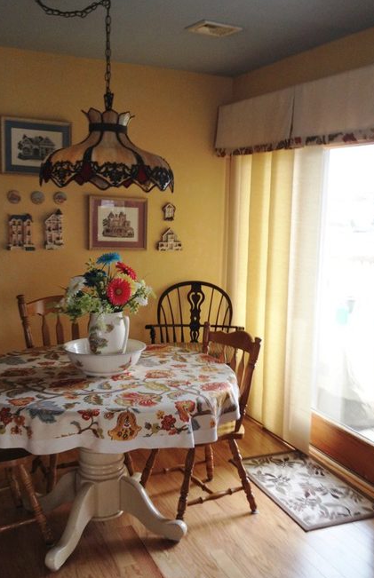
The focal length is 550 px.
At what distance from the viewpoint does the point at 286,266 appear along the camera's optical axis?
3.62m

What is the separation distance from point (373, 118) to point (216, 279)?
186 cm

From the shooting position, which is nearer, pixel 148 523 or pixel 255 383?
pixel 148 523

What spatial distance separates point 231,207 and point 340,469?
2.00 meters

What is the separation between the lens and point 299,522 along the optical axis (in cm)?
271

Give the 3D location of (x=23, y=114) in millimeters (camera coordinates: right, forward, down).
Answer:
(-1057, 3579, -1126)

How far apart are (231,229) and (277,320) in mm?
871

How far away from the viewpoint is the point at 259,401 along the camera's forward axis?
159 inches

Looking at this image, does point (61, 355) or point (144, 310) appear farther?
point (144, 310)

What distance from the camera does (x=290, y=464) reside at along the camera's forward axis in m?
3.35

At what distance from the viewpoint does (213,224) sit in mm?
4263

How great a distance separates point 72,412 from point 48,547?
2.66 ft

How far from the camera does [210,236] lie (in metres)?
4.26

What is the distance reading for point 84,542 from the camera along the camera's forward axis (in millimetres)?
2515

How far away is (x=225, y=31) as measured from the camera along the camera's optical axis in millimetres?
3095

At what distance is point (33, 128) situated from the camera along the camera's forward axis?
3.59 m

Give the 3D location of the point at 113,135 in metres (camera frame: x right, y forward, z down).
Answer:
(-0.29, 2.15, -0.60)

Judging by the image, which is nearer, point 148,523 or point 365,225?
point 148,523

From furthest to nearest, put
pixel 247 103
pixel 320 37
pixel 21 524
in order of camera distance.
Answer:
pixel 247 103
pixel 320 37
pixel 21 524

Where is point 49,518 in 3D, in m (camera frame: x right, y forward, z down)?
(-0.67, 2.70, 1.13)

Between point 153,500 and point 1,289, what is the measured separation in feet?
5.55

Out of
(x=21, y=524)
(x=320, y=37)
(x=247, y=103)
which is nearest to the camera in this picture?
(x=21, y=524)

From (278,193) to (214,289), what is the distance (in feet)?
3.10
